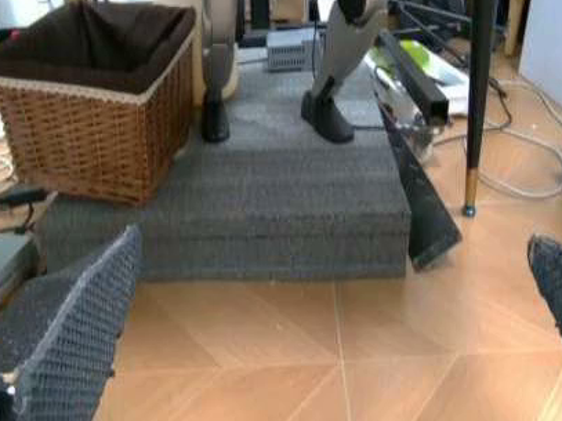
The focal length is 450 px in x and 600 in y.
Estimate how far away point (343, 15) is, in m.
0.934
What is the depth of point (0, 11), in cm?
241.1
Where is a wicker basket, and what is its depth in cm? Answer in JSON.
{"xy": [79, 140], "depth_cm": 88.4}
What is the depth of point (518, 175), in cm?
117.8
